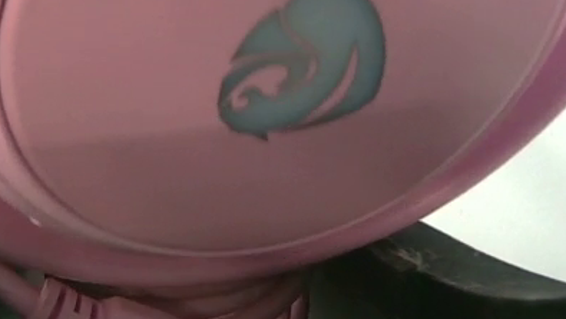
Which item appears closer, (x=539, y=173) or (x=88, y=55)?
(x=88, y=55)

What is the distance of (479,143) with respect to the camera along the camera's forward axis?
0.091m

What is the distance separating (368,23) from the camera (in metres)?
0.071

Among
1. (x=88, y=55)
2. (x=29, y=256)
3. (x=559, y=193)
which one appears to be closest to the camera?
(x=88, y=55)

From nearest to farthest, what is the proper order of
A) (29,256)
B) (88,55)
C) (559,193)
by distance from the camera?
(88,55) < (29,256) < (559,193)

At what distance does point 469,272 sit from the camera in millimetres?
83

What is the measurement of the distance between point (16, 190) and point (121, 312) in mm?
29

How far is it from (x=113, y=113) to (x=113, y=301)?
3.6 cm

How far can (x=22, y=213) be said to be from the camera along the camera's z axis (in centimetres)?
7.6

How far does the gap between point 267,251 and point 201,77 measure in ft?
0.100

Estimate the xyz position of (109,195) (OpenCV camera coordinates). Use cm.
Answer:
(-2.1, 0.4, 7.3)

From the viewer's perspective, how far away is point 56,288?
0.088 meters

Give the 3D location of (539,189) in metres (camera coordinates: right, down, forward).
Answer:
(0.182, 0.019, 0.487)

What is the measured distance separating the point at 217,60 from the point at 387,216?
0.037 metres

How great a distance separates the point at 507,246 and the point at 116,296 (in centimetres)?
44.9

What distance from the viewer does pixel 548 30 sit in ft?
0.262

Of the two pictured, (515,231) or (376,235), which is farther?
(515,231)

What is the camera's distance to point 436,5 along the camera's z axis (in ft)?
0.237

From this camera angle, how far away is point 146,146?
0.233 ft

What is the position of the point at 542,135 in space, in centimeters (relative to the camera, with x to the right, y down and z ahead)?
(18.9, -2.0, 49.4)

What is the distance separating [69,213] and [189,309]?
3.2cm

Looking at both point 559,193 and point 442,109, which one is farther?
point 559,193

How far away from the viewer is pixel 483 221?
0.522 metres
